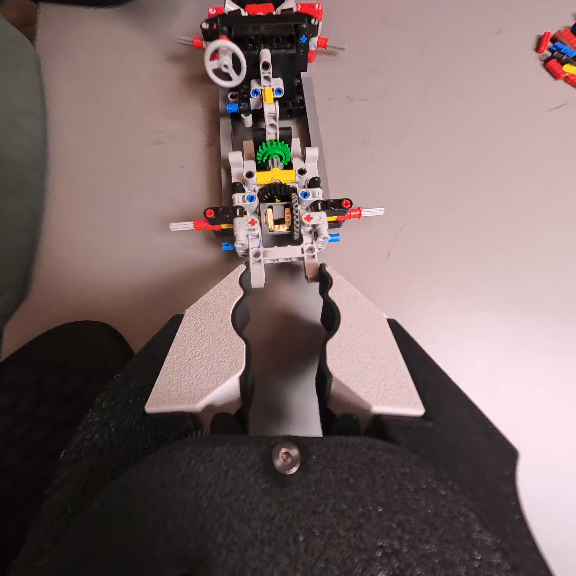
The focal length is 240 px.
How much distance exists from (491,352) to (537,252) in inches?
2.75

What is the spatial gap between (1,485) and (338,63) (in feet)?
1.243

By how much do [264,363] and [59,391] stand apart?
0.435ft

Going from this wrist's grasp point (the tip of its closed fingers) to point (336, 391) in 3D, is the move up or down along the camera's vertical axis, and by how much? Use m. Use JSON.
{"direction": "down", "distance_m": 0.045}

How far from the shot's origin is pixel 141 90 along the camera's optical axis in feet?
0.734

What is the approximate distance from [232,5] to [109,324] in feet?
0.788

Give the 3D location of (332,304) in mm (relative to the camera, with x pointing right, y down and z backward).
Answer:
(18, 7, -101)

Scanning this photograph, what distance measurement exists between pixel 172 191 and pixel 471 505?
0.232m

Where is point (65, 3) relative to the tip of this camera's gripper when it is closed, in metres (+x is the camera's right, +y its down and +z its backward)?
(-0.241, -0.294, -0.110)

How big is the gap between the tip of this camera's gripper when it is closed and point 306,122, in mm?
118

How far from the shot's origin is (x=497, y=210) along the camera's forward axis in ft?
0.522

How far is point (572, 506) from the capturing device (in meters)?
0.124

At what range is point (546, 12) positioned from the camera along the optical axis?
0.597 ft

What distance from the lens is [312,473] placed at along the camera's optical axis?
4.7 cm

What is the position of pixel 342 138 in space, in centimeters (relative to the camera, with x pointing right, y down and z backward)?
(4.2, -11.5, -18.5)

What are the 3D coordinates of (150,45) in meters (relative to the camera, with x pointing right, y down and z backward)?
(-0.132, -0.234, -0.233)

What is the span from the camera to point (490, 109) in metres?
0.173

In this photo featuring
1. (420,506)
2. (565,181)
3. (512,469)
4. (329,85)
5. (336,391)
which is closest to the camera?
(420,506)

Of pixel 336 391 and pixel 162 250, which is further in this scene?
pixel 162 250

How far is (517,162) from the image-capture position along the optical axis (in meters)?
0.163

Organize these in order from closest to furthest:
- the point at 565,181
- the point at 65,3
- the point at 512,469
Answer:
the point at 512,469
the point at 565,181
the point at 65,3

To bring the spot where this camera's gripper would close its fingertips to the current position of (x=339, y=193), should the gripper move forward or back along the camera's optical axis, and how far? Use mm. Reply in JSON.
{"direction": "forward", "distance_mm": 25}

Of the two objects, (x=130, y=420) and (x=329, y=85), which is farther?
(x=329, y=85)

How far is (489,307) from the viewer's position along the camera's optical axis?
14.9 cm

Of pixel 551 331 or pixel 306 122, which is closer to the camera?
pixel 551 331

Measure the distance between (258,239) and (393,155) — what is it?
0.403 ft

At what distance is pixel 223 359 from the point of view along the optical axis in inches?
2.96
